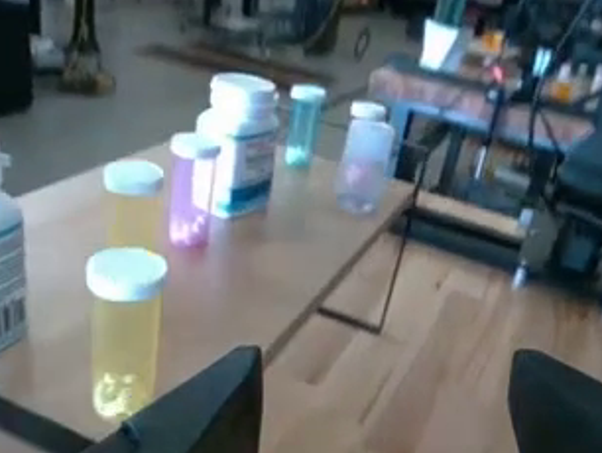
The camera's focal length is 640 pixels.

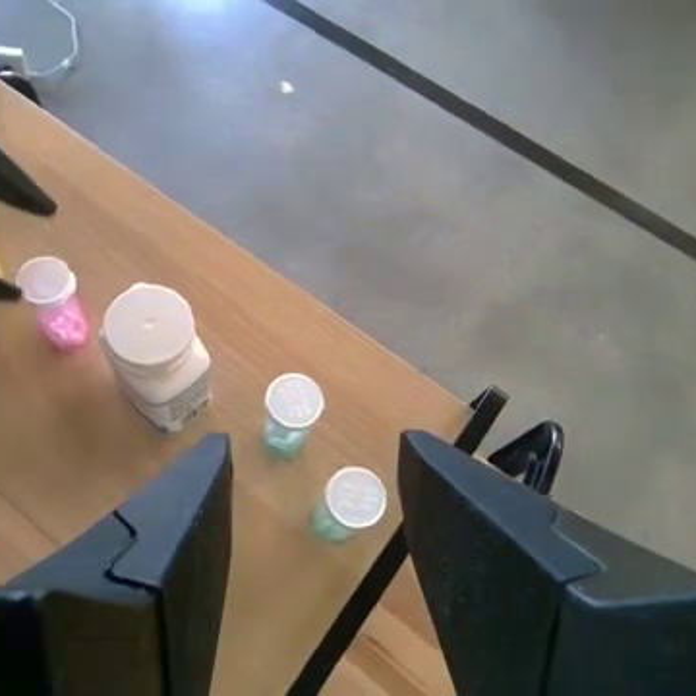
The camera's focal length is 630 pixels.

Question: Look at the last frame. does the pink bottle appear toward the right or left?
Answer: left

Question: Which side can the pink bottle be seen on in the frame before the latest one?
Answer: left

